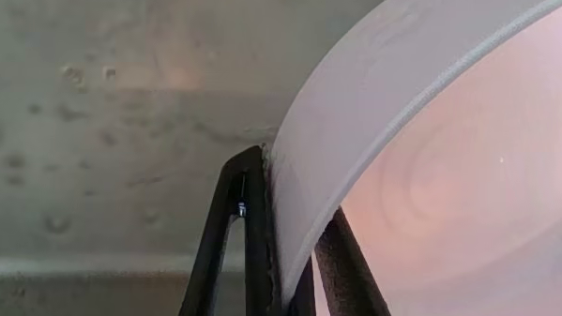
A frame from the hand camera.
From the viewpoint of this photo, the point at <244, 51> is 37.7 centimetres away.
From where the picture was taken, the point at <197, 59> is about 36.7 centimetres away.
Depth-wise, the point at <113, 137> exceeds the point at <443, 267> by 18.3 centimetres.
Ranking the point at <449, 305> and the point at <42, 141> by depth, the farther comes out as the point at <42, 141>.
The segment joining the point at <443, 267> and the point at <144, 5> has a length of 24.3 centimetres.
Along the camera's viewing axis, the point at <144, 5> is 34.8 centimetres out.
